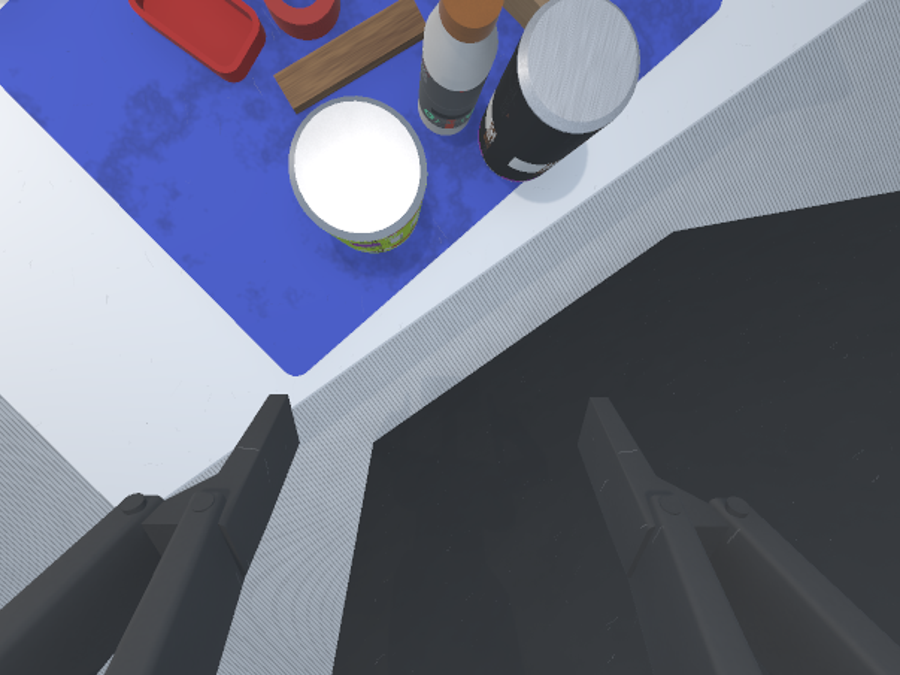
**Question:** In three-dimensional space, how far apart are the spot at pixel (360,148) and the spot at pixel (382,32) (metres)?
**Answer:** 0.15

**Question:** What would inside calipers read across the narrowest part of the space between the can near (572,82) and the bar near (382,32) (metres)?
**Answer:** 0.07

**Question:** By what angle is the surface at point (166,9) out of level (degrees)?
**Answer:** 0

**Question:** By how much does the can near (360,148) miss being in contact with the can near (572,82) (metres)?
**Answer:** 0.06

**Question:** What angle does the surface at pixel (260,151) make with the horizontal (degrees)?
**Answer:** 0

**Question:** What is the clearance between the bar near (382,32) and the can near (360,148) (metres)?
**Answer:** 0.04

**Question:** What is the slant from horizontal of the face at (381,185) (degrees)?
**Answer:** 0

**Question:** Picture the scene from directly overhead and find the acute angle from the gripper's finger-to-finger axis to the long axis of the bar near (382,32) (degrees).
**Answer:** 31

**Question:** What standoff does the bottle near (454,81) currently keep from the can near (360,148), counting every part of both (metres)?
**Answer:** 0.04

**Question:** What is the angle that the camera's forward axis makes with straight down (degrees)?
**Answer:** 10

